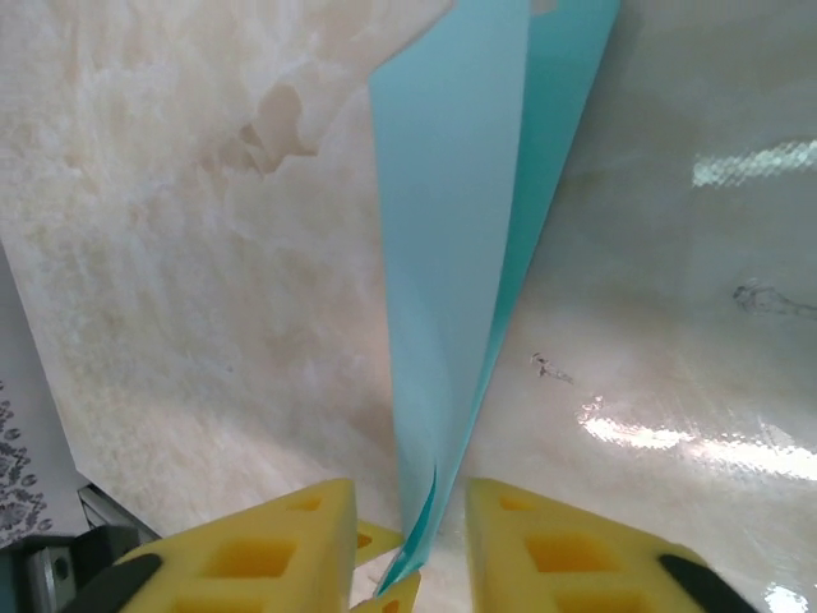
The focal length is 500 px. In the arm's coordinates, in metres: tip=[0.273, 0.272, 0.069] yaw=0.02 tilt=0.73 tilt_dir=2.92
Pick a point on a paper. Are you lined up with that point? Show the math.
Paper: at (478, 107)
Going straight down, the gripper lands at: (553, 395)
Error right in the picture: about -0.025 m
Error up in the picture: about 0.074 m
Picture right, in the arm's axes = (cos(yaw), sin(yaw)) = (cos(0.02), sin(0.02)) = (1.000, 0.020)
Picture up, in the arm's axes = (-sin(yaw), cos(yaw)) = (-0.020, 1.000)
Move = error right * picture right + error up * picture up = -0.025 * (1.000, 0.020) + 0.074 * (-0.020, 1.000) = (-0.026, 0.073) m
New position = tip + move = (0.273, 0.272) + (-0.026, 0.073) = (0.247, 0.345) m
Distance to move = sqrt((-0.026)^2 + 0.073^2) = 0.077 m
Lined up (within 0.02 m)? 0.077 >= 0.02, so no
